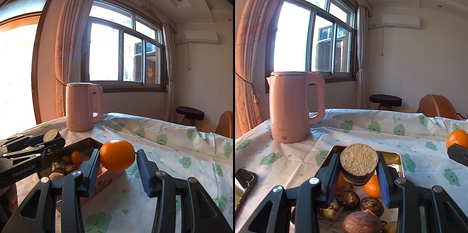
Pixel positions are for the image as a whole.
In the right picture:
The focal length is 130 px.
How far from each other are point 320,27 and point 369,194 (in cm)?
188.7

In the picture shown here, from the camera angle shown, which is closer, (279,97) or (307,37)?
(279,97)

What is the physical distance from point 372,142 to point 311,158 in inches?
7.11

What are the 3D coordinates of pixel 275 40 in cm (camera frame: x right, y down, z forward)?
(-72.7, -73.6, 87.0)

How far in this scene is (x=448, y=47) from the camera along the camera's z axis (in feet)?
5.449

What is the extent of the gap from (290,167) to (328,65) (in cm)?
179.3

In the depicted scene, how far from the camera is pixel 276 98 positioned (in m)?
0.310

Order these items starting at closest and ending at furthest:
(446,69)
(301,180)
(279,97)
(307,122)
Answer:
(301,180), (279,97), (307,122), (446,69)

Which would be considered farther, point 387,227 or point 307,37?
point 307,37

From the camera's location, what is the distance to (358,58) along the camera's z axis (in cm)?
218.1

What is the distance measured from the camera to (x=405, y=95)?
235.6 cm

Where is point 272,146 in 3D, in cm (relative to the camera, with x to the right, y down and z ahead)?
(-24.6, 8.6, 32.0)

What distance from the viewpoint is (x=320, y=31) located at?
141.7 cm

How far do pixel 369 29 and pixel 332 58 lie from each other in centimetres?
133.8

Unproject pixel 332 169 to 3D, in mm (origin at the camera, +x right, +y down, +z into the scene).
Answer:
(-15, 40, 89)

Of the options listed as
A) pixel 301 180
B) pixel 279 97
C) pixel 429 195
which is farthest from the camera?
pixel 279 97

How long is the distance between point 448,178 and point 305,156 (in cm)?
36.4

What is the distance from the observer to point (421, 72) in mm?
2092

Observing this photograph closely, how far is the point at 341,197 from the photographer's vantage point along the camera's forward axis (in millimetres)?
165

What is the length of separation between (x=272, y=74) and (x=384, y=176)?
1.217 ft

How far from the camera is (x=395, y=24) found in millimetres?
1933

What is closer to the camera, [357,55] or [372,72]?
[357,55]

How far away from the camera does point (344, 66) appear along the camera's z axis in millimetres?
2218
